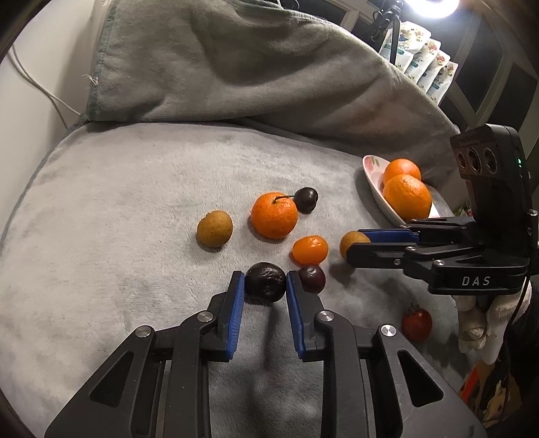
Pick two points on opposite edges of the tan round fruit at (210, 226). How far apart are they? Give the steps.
Real size ≈ 2.3 cm
Opposite edges: (202, 218), (226, 242)
Apparent size = √((226 − 202)² + (242 − 218)²) = 34 px
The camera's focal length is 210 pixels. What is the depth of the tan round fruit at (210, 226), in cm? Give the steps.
Distance = focal length × real size / apparent size = 210 × 2.3 / 34 = 14.2 cm
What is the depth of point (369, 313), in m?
0.144
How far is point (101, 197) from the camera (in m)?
0.134
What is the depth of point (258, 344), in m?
0.109
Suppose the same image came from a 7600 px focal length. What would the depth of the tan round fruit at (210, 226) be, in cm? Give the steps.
Distance = focal length × real size / apparent size = 7600 × 2.3 / 34 = 514.1 cm
